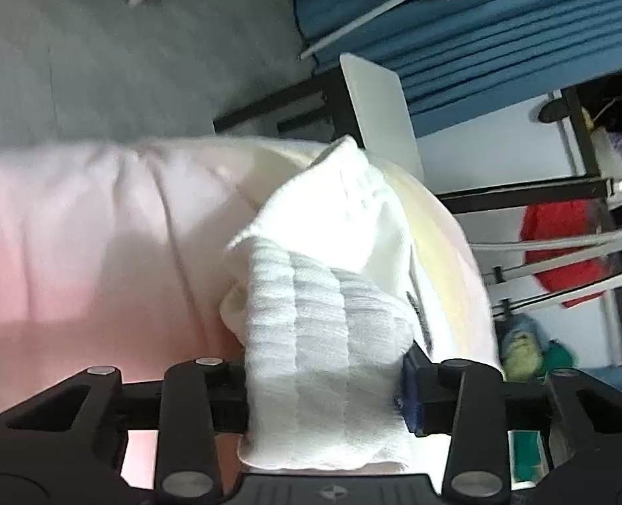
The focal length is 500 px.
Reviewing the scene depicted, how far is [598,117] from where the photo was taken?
6.925 feet

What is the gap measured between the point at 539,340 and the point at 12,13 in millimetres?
1848

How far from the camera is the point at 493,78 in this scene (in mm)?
1674

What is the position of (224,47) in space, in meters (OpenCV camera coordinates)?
(-0.284, -0.651, 1.481)

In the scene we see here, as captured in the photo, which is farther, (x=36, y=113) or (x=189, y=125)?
(x=189, y=125)

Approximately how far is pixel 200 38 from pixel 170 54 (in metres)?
0.170

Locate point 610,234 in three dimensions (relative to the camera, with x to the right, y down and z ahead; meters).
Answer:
(0.798, -0.035, 1.155)

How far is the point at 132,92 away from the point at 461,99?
3.938ft

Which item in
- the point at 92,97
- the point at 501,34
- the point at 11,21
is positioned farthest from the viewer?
the point at 501,34

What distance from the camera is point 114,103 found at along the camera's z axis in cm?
107.1

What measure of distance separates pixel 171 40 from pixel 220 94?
23.3 cm

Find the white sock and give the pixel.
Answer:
[322,291]

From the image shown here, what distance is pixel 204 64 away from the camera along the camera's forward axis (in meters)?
1.380

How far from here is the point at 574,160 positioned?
1.664 metres

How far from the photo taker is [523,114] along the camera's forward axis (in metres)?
1.725

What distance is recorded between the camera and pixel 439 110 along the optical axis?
179.6 centimetres

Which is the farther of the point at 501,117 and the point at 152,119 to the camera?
the point at 501,117

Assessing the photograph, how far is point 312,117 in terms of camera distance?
162.1 cm
